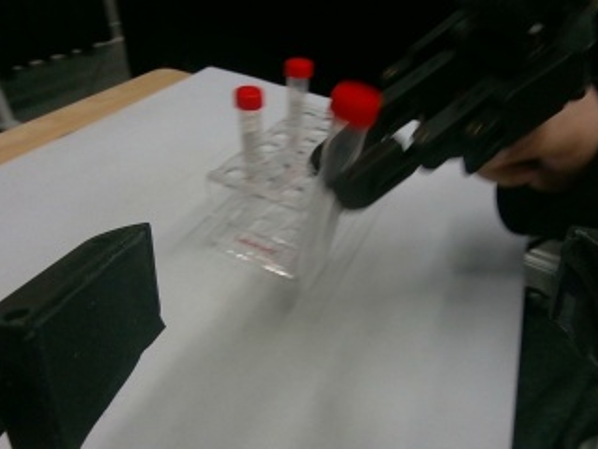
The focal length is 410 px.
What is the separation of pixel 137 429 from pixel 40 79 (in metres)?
2.31

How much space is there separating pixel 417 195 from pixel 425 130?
0.813ft

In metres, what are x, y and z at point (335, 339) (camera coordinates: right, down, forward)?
(0.026, 0.080, 0.283)

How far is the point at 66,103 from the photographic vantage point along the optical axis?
6.077 ft

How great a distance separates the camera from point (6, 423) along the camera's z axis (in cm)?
6.3

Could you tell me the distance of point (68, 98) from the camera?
1887 mm

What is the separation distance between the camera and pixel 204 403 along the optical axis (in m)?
0.24

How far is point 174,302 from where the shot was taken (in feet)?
0.99

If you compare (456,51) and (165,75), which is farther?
(165,75)

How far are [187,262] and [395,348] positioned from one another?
17.4cm

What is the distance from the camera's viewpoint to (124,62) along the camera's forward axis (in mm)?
2260

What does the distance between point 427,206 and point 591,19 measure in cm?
24.5

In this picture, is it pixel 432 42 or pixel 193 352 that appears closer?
pixel 432 42

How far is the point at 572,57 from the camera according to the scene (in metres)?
0.17

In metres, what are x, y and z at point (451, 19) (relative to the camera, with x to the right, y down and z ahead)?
(0.082, -0.110, 0.214)

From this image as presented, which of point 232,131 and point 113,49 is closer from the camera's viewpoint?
point 232,131

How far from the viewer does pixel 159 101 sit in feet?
1.80

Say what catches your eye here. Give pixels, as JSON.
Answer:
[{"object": "clear rack", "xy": [260, 219]}]
